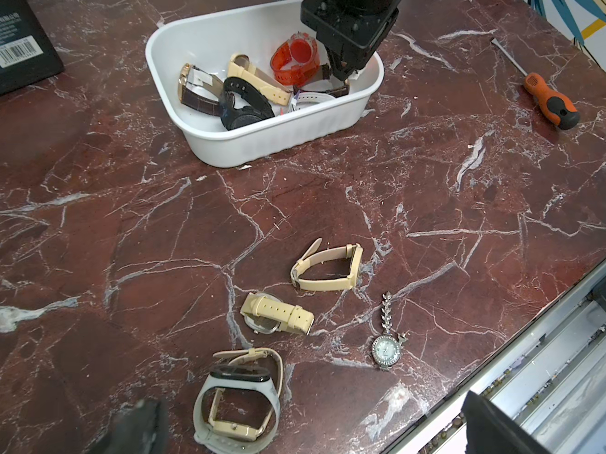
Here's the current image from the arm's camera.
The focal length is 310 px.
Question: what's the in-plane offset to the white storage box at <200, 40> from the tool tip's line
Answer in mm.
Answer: left by 135, up by 116

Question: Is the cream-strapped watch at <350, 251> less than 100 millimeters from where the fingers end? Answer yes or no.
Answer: No

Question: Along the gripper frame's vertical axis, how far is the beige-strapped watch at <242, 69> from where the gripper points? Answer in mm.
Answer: up by 88

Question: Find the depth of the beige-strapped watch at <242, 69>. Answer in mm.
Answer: 366

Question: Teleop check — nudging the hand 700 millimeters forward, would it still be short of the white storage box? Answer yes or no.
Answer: No

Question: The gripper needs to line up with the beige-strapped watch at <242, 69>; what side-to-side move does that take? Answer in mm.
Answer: left by 85

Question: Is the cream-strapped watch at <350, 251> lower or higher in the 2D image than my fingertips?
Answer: Higher

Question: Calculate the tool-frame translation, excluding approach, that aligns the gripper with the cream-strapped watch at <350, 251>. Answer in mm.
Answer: right by 36, down by 66

